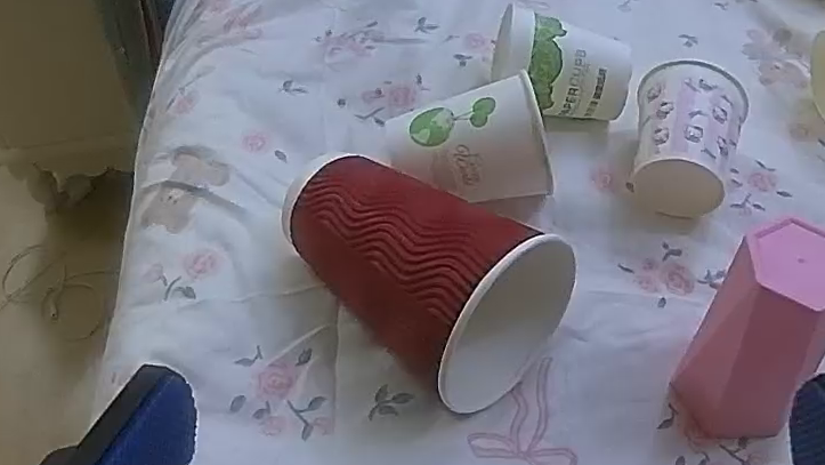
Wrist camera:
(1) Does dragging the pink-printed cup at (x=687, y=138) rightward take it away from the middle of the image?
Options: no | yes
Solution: yes
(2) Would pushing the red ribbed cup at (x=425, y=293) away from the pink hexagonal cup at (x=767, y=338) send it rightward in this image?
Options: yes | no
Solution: no
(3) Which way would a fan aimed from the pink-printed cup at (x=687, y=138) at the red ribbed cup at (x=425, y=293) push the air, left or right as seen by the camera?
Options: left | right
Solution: left
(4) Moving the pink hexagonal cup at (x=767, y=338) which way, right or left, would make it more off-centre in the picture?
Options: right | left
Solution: right
